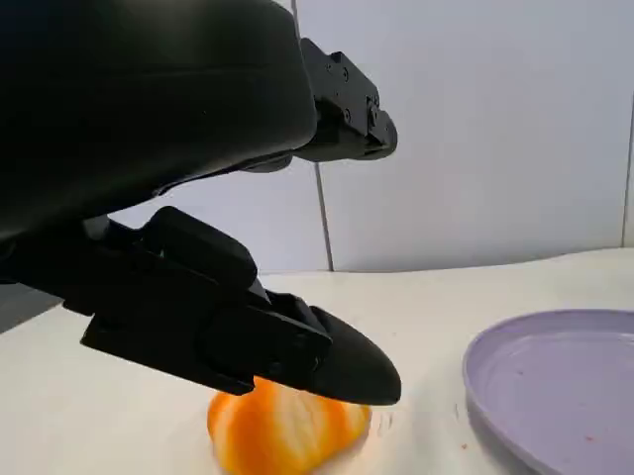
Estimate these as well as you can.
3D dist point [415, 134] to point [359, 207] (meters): 0.13
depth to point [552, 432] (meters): 0.24
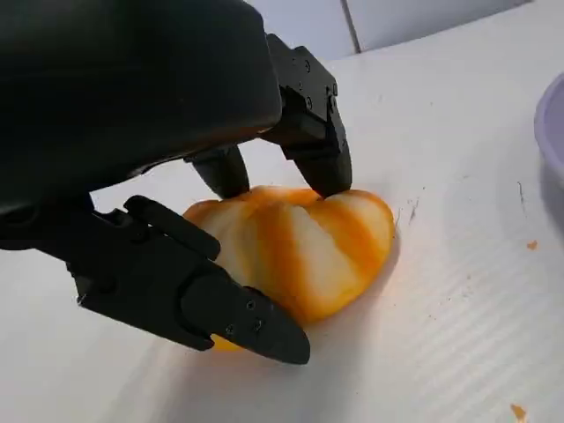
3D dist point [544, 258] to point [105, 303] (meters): 0.14
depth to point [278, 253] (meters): 0.13
